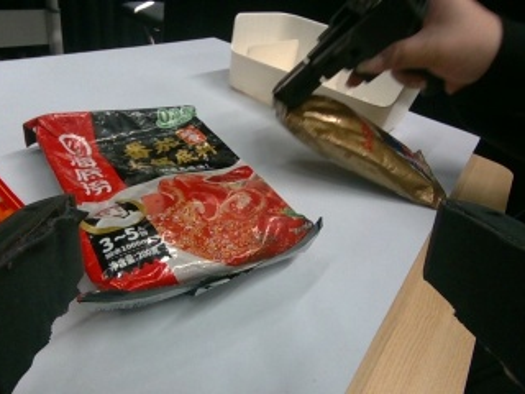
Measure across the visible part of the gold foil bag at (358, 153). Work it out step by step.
True span ≈ 4.7 cm
Edges: (348, 170), (375, 127)
Apparent span = sqrt((375 - 348)^2 + (170 - 127)^2) = 51 px
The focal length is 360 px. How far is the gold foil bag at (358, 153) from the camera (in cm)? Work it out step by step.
Distance from the camera = focal length * true span / apparent span = 360 * 4.7 / 51 = 33.2 cm
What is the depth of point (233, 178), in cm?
26.0
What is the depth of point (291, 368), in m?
0.180
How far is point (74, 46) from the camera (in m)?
2.278
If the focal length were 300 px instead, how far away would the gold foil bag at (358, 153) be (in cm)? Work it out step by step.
Distance from the camera = focal length * true span / apparent span = 300 * 4.7 / 51 = 27.6 cm
